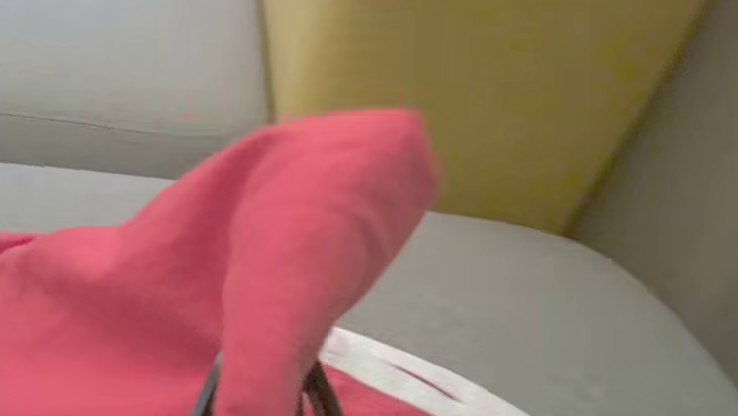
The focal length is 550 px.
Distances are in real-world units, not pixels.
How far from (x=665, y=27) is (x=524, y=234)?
0.20m

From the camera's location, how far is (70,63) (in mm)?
544

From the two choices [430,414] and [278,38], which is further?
[278,38]

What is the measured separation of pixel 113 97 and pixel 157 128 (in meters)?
0.06

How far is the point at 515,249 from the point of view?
18.07 inches

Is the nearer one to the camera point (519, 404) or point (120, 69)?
point (519, 404)

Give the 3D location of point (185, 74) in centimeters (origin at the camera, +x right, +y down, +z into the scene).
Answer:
(-20.4, -14.9, 60.5)

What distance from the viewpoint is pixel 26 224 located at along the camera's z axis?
0.951 ft

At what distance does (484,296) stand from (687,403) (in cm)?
12.7

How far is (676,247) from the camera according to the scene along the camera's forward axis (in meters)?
0.50

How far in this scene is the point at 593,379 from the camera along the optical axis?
13.38 inches

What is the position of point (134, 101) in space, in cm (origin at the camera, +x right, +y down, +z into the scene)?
(-24.1, -11.2, 54.7)

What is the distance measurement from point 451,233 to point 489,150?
12.4cm

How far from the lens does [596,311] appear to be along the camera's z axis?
1.359 feet

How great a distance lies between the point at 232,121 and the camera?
0.58 metres

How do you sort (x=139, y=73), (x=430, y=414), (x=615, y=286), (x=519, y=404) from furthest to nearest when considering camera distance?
(x=139, y=73) > (x=615, y=286) > (x=519, y=404) > (x=430, y=414)

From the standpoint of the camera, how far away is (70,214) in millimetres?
310
